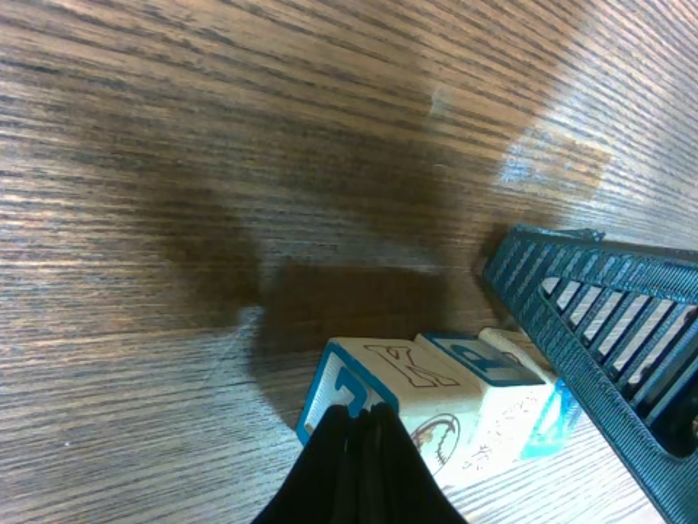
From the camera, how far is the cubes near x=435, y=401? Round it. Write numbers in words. eleven centimetres
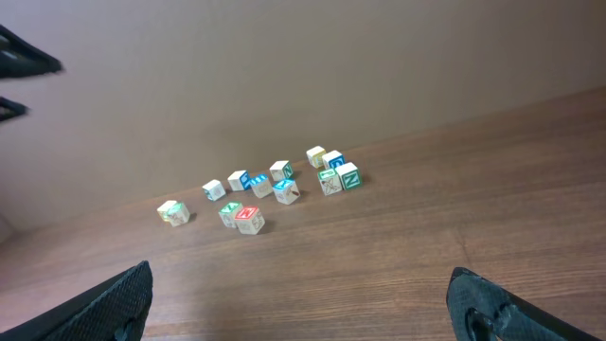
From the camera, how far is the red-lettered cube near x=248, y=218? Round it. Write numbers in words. forty-five centimetres
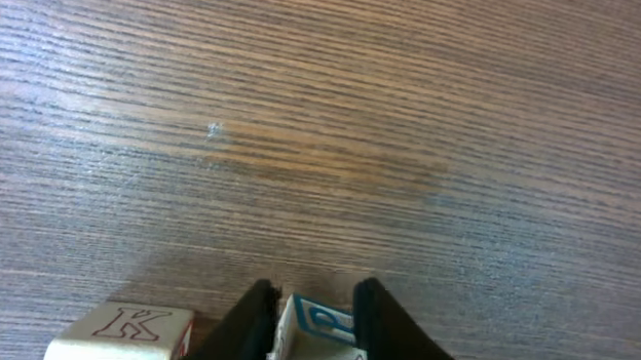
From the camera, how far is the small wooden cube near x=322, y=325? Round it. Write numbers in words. ten centimetres
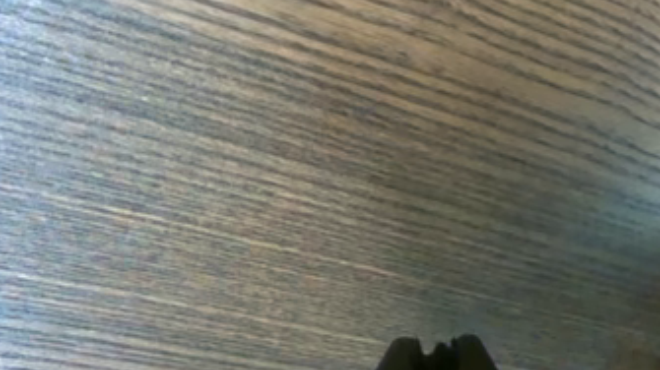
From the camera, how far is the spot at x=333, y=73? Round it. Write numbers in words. twelve centimetres
